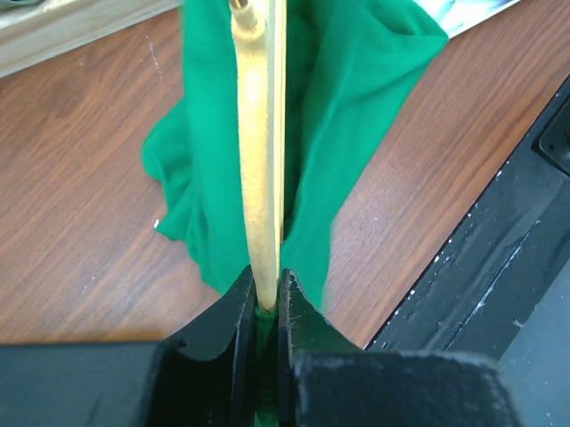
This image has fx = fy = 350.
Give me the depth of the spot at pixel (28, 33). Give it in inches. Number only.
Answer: 11.3
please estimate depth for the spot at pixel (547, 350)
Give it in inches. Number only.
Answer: 13.6
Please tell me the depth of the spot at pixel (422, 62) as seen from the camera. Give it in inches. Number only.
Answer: 13.0
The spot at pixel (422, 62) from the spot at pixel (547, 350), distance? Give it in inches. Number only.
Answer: 12.3
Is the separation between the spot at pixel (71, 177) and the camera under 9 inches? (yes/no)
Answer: No.
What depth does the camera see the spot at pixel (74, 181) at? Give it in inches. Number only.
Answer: 12.4
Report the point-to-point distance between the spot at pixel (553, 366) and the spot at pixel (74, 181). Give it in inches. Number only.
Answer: 19.6
